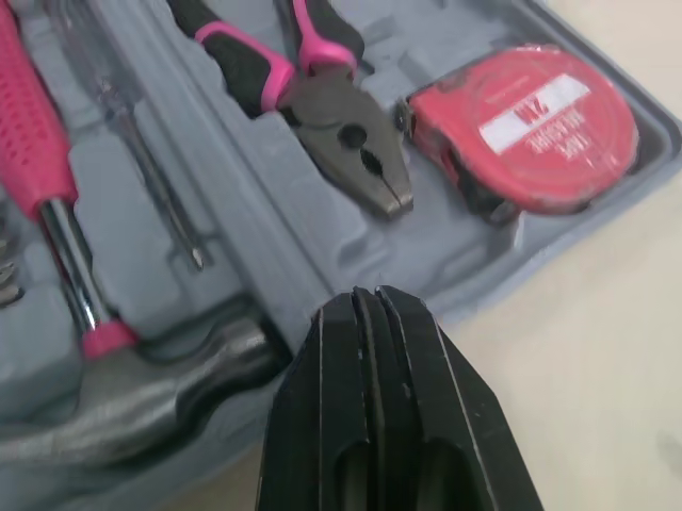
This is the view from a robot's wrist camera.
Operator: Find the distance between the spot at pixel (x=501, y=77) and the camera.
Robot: I'd say 5.6 inches.
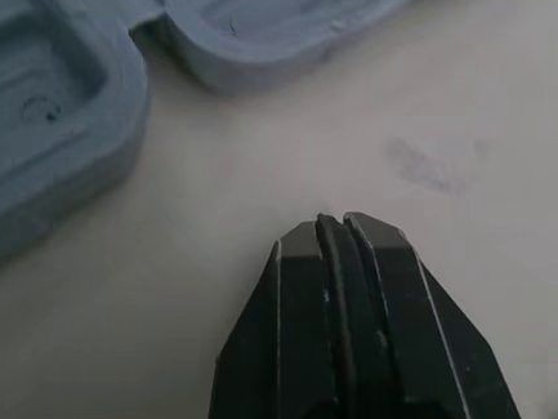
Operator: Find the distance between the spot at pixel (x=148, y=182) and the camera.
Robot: I'd say 4.1 inches.
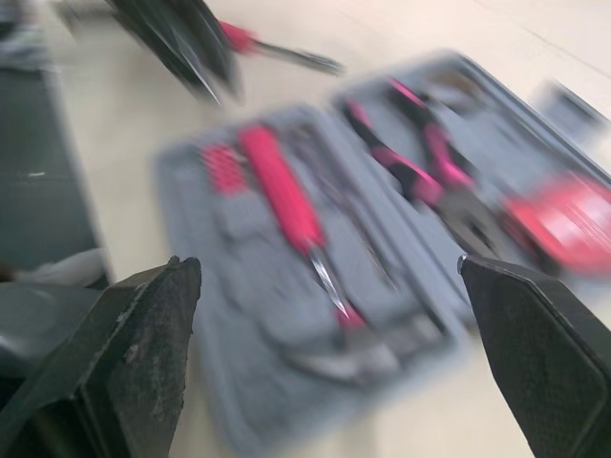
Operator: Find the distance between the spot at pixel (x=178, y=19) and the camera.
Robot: I'd say 8.4 inches.
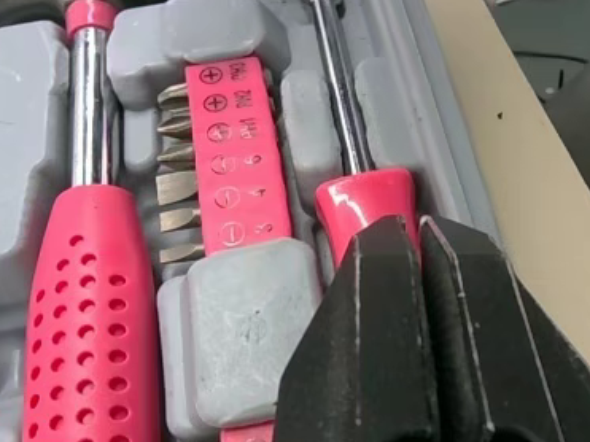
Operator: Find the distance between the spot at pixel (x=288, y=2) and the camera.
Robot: I'd say 6.3 inches.
